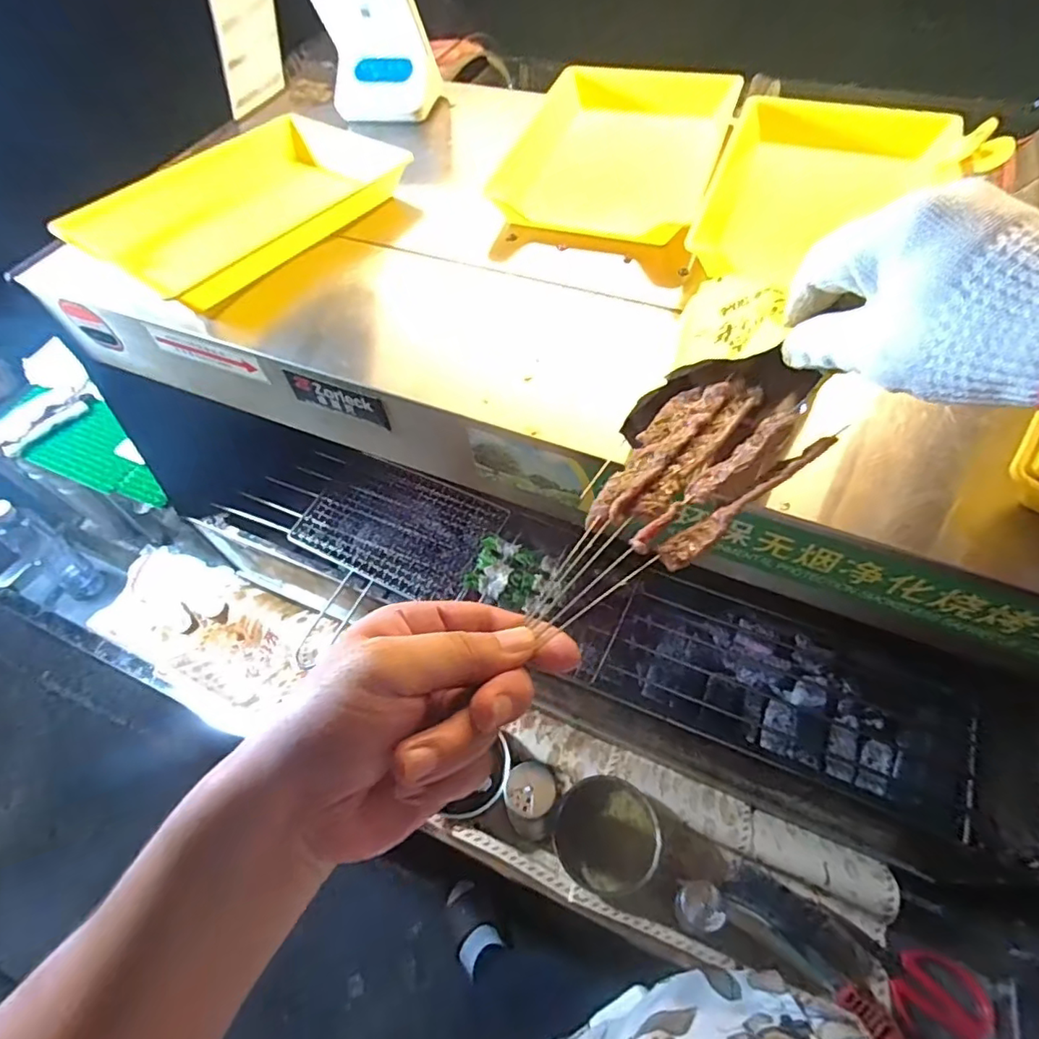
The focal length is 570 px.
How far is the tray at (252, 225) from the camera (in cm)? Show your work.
Edge pixels: (50, 232), (411, 155)
True span ≈ 38.2 cm
Apparent span = √((411 - 50)² + (232 - 155)²) = 369 px
Depth = focal length · true span / apparent span = 570 · 38.2 / 369 = 59.0 cm
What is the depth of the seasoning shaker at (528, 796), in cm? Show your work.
Edge pixels: (532, 760), (533, 843)
True span ≈ 10.4 cm
Apparent span = √((533 - 532)² + (843 - 760)²) = 83 px
Depth = focal length · true span / apparent span = 570 · 10.4 / 83 = 71.4 cm
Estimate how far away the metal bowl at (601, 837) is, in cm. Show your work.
Edge pixels: (605, 774), (606, 899)
True span ≈ 16.4 cm
Apparent span = √((606 - 605)² + (899 - 774)²) = 125 px
Depth = focal length · true span / apparent span = 570 · 16.4 / 125 = 74.8 cm
